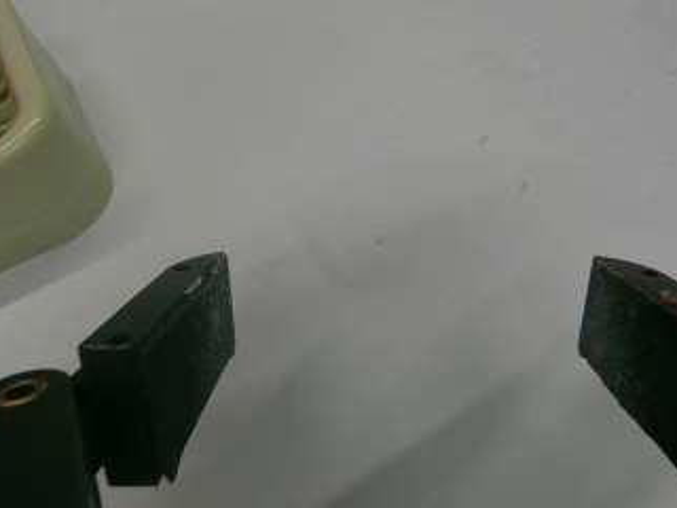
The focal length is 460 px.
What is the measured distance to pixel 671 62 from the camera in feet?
0.566

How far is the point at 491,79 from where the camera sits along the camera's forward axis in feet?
0.553

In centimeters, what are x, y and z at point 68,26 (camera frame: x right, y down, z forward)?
(-10.7, -9.1, 18.6)

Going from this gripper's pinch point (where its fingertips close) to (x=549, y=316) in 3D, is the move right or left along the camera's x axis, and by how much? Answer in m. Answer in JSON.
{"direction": "right", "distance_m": 0.042}

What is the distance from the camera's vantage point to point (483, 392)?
0.373ft

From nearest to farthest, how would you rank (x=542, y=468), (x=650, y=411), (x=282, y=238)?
1. (x=650, y=411)
2. (x=542, y=468)
3. (x=282, y=238)

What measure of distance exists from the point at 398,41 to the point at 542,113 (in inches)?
2.47

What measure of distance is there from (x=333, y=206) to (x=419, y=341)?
4.9 centimetres

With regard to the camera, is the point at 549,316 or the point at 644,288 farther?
the point at 549,316

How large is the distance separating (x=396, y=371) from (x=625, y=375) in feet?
0.172

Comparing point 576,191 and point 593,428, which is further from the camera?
point 576,191

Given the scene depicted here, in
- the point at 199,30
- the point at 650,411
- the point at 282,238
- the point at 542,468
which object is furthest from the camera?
the point at 199,30

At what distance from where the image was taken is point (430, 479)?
0.104 m

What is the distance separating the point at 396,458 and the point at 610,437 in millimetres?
53

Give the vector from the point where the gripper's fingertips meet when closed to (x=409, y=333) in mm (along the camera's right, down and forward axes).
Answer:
(3, 15, 10)

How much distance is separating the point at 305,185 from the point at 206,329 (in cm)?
7.2

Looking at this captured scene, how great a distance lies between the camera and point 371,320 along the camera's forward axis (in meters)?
0.124

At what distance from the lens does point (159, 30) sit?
0.604ft

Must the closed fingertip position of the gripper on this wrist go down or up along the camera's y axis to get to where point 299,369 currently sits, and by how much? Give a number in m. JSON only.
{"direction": "down", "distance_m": 0.023}

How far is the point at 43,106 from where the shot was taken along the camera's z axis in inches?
4.75

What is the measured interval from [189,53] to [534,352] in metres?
0.160

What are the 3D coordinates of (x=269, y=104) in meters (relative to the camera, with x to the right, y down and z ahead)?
(-0.024, -0.053, 0.163)

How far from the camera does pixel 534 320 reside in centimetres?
12.3

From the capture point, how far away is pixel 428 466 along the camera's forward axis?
0.347ft

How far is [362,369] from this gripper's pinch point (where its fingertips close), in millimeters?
26

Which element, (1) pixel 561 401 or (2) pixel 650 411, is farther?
(1) pixel 561 401

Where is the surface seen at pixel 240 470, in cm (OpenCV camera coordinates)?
(-2.3, 5.0, 10.6)
